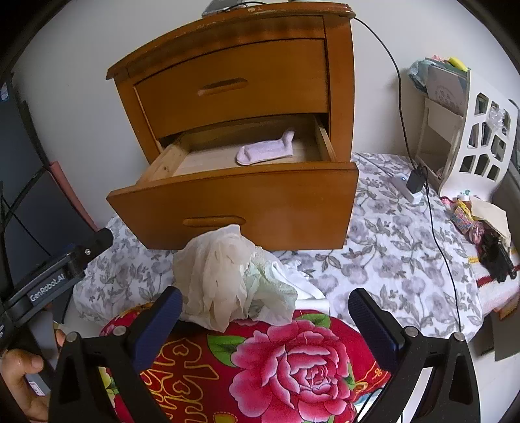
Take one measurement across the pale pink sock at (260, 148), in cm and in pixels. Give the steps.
Real span ≈ 12.4 cm
Edges: (236, 154), (292, 142)
Apparent span = √((292 − 236)² + (154 − 142)²) = 57 px
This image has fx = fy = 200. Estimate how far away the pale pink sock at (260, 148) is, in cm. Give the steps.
Distance from the camera = focal length × real span ÷ apparent span = 200 × 12.4 ÷ 57 = 43.5 cm
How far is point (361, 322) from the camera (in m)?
0.091
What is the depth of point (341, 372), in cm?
16.8
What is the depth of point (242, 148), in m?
0.432
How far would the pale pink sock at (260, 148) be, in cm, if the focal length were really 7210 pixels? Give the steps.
Distance from the camera = focal length × real span ÷ apparent span = 7210 × 12.4 ÷ 57 = 1568.5 cm
